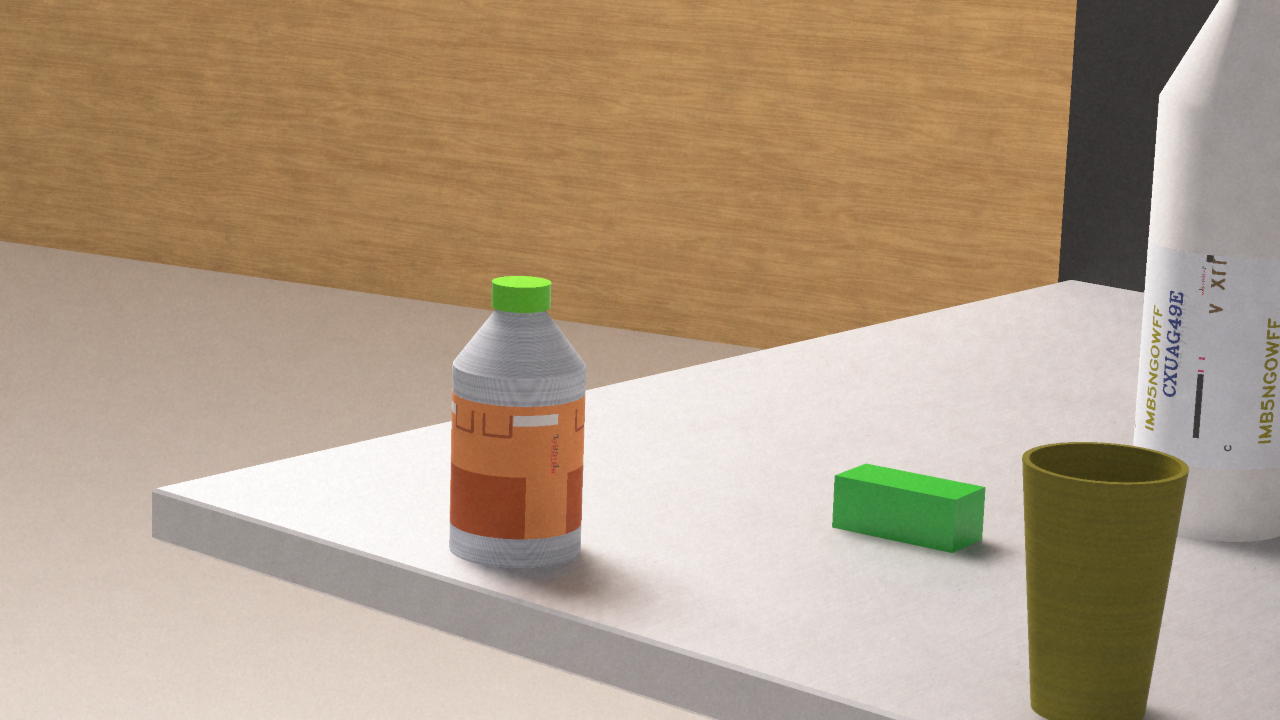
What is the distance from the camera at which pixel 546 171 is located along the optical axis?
5.803 m

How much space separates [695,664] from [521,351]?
0.199 m

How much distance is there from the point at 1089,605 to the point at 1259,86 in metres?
0.384

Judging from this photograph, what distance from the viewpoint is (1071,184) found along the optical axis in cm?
223.8

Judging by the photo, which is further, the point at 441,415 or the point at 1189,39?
the point at 441,415

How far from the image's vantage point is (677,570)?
144.8 cm

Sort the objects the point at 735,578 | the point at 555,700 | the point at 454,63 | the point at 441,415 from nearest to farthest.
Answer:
the point at 735,578 < the point at 555,700 < the point at 441,415 < the point at 454,63

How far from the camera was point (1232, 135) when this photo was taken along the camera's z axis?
1.488 meters

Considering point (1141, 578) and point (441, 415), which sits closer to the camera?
point (1141, 578)

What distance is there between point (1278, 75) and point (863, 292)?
13.252ft

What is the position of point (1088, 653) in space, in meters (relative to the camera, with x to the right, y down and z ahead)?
(0.193, 0.126, 1.230)

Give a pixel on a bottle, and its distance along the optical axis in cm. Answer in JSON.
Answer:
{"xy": [517, 435], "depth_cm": 142.8}

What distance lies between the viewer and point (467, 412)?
4.712 ft

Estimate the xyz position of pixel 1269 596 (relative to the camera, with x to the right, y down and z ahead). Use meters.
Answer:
(0.317, 0.119, 1.439)

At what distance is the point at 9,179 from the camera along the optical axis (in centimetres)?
644.8

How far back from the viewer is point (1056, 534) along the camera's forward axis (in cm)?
122.2

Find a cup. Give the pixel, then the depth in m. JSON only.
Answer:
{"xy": [1097, 573], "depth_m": 1.218}

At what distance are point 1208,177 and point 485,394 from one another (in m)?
0.398

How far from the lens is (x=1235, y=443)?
152.2cm
